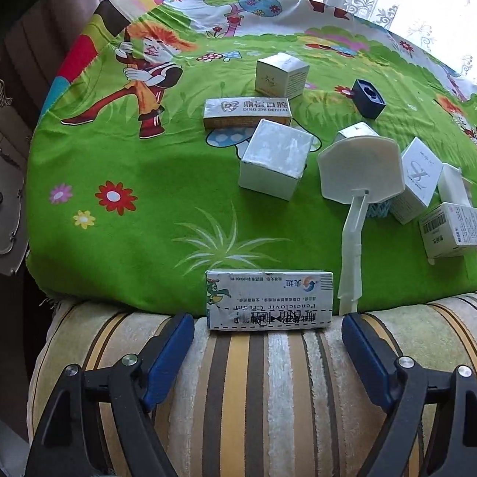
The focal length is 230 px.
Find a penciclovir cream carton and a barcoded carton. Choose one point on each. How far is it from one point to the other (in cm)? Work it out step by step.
Penciclovir cream carton: at (269, 298), depth ≈ 12.2 cm
Barcoded carton: at (453, 230), depth ≈ 13.8 cm
Offset across the image ≈ 15.6 cm
Depth offset = 13.8 − 12.2 = 1.6 cm
Straight-line distance = √(offset across the image² + depth offset²) = √(15.6² + 1.6²) = 15.7 cm
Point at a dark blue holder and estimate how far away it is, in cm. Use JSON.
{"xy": [369, 97], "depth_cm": 19.5}
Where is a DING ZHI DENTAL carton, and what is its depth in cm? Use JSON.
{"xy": [247, 112], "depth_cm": 17.3}
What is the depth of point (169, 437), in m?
0.069
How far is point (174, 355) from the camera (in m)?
0.085
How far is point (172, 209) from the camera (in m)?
0.157
